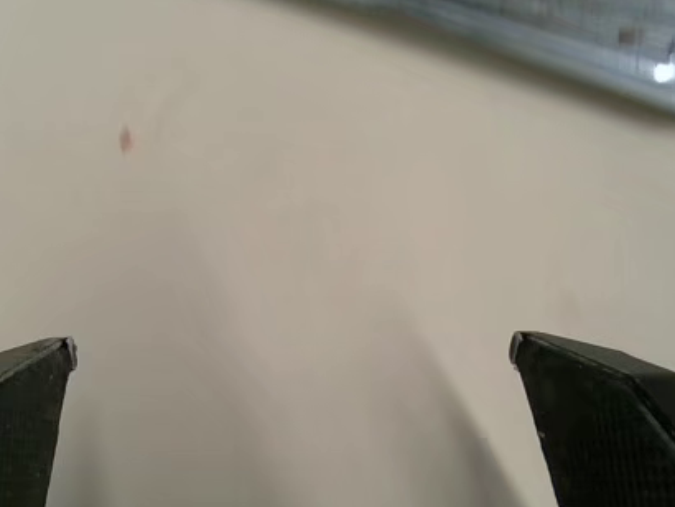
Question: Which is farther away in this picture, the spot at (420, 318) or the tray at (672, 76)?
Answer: tray at (672, 76)

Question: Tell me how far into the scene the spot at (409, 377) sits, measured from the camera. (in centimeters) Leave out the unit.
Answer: 13.6

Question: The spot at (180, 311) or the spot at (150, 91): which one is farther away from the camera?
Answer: spot at (150, 91)

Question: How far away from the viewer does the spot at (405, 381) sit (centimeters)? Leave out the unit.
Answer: 13.6

